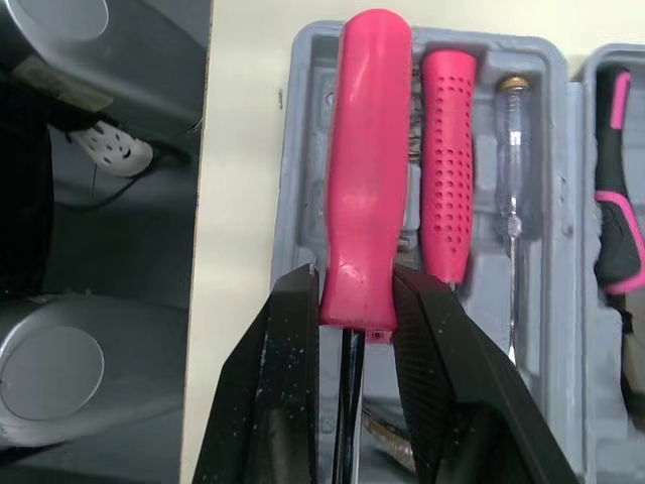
(1) Camera-to-spot at 235,206 range?
Solution: ~18.3 cm
(2) does the spot at 374,162 sit further than 23 cm away from the lens
Yes or no?
Solution: no
(3) How far into the scene is the spot at 253,381, counting from the camera?
Solution: ~6.2 cm
(4) Between the spot at 374,162 and the spot at 298,208, what's the distance?
Solution: ~7.7 cm
(5) Is it the spot at 603,53 or the spot at 376,77 that's closer to the camera?
Solution: the spot at 376,77
(6) Looking at this photo, what's the depth of the spot at 432,145?
Solution: ~17.0 cm
(7) Find the depth of the spot at 298,208.
Solution: ~16.8 cm
